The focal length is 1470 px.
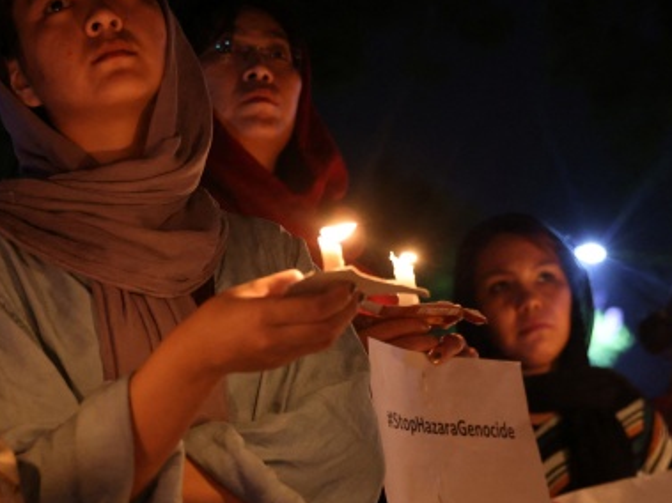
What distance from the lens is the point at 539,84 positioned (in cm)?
827

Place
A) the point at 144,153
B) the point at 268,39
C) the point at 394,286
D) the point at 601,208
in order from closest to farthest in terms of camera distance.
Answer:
the point at 394,286 → the point at 144,153 → the point at 268,39 → the point at 601,208

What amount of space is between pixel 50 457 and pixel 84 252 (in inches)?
19.2

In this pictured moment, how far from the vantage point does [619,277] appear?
9.35 metres

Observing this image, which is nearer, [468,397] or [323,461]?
[323,461]

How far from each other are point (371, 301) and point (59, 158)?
65 centimetres

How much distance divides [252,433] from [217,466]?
107 mm

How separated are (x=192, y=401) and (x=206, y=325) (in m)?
0.13

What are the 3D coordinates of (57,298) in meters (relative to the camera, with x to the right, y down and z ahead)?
(-0.48, 0.08, 2.54)

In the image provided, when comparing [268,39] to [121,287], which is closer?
[121,287]

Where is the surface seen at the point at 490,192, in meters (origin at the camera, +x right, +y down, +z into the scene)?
(0.85, -0.33, 8.35)

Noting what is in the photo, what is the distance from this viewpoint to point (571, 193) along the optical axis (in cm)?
912

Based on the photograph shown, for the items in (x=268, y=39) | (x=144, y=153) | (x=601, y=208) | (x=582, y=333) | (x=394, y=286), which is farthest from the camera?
(x=601, y=208)

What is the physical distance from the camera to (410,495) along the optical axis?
2902 millimetres

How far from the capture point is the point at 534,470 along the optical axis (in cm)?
314

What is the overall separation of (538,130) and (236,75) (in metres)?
5.33

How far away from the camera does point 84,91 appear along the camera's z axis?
2792 mm

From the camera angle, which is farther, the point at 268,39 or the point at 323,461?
the point at 268,39

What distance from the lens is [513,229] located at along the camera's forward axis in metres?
4.41

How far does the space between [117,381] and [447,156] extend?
5805 mm

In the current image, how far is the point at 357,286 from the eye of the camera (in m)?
2.25

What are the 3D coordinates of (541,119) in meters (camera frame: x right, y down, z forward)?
(1.17, -0.75, 8.62)

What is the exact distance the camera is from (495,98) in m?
8.44
